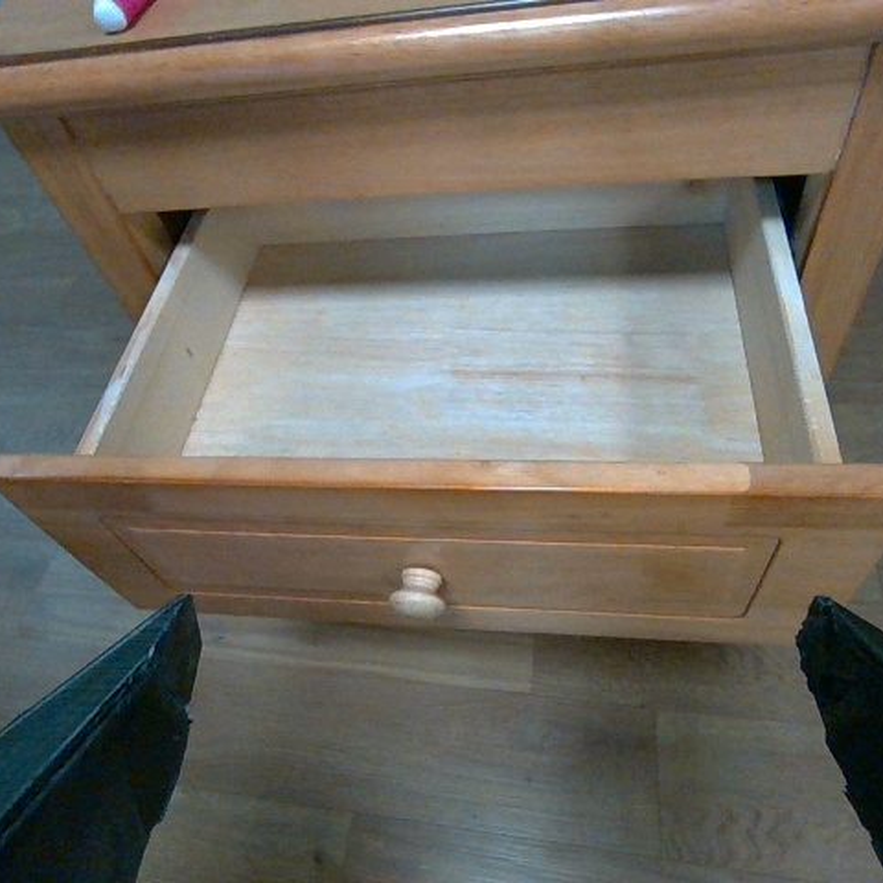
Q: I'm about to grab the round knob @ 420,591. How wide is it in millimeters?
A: 21 millimetres
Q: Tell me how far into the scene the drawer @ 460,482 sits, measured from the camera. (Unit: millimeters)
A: 283 millimetres
